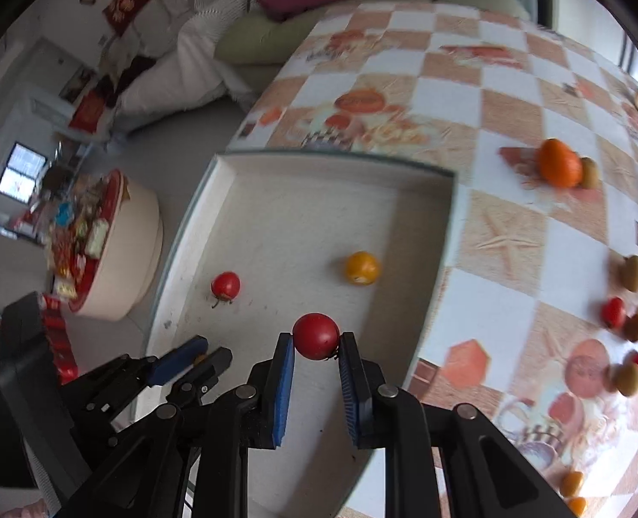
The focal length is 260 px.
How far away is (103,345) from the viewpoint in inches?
47.95

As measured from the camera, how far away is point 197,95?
3.443ft

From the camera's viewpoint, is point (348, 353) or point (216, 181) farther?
point (216, 181)

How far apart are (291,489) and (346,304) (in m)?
0.15

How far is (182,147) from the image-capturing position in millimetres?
1402

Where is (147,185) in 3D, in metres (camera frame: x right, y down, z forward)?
(-1.145, -0.516, 1.457)

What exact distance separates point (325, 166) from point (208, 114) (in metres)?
1.64

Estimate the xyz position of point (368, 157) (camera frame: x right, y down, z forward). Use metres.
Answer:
(0.033, -0.069, 0.168)

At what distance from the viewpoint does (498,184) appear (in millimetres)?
158

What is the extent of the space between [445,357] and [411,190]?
117mm

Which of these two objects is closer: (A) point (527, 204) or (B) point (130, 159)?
(A) point (527, 204)

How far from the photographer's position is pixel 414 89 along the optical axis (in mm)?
208

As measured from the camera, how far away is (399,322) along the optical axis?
0.517 ft

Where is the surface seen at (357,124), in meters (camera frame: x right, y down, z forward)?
(0.035, -0.124, 0.219)

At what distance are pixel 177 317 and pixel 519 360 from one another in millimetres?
287

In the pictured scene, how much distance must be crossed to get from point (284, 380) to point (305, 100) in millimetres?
280

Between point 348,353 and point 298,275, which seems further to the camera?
point 298,275

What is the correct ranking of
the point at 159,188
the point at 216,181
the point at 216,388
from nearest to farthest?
1. the point at 216,388
2. the point at 216,181
3. the point at 159,188

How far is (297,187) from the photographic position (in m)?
0.22

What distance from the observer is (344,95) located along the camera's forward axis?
0.24m

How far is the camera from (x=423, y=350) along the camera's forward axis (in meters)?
0.15

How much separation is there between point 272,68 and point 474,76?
0.76 m

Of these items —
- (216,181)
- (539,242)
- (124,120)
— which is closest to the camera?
(539,242)
